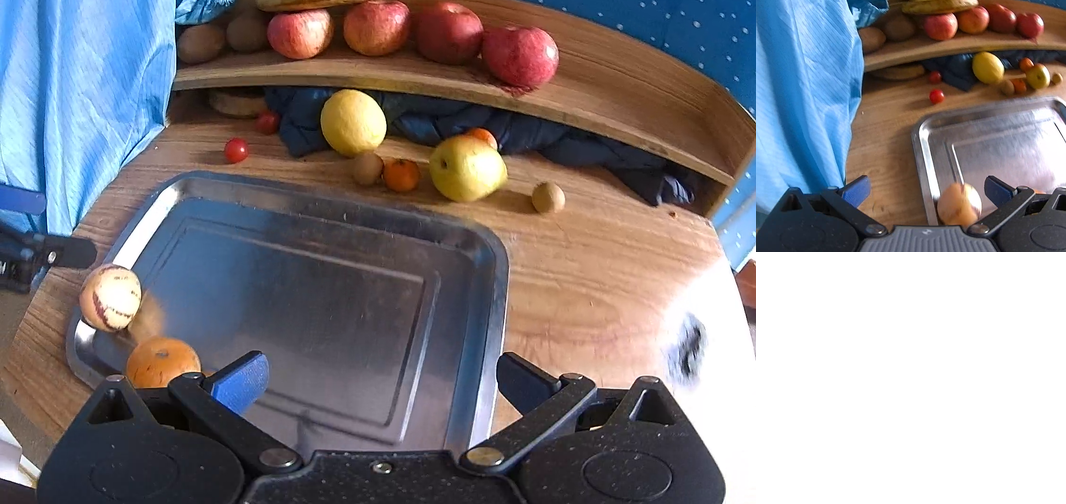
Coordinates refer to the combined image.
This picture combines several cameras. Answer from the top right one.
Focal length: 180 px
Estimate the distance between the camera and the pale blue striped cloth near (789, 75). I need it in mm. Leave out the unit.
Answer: 143
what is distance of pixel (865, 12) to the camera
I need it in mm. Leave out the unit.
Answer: 256
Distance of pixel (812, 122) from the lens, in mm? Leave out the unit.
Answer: 163
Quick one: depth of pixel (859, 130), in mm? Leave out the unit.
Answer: 286
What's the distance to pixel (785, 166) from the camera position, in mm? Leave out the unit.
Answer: 161
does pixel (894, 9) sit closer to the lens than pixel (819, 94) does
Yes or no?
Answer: No.
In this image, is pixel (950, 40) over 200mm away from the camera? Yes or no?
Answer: Yes.
